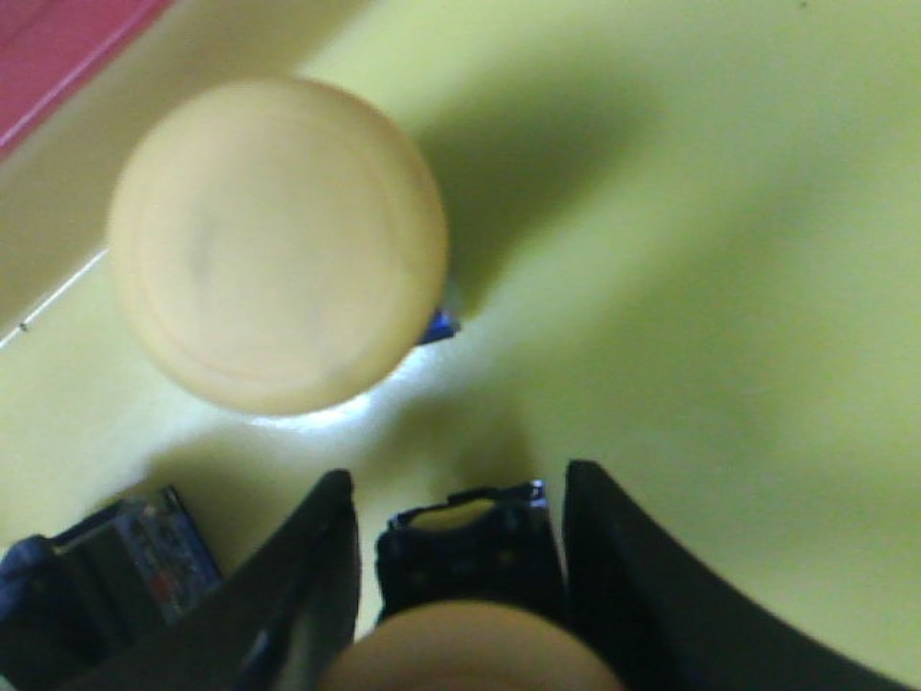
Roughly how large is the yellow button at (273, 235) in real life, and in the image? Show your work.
Actual size: about 3.8 cm
Endpoints: (203, 94), (353, 394)
Size in the image = sqrt((353 - 203)^2 + (394 - 94)^2) = 335 px
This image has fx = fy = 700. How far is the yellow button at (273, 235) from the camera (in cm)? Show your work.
Distance = focal length * actual size / size in the image = 700 * 3.8 / 335 = 7.9 cm
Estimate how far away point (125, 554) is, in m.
0.131
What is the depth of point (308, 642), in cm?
8.1
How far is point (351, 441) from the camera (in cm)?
15.4
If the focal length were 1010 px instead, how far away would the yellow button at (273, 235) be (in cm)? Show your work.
Distance = focal length * actual size / size in the image = 1010 * 3.8 / 335 = 11.5 cm
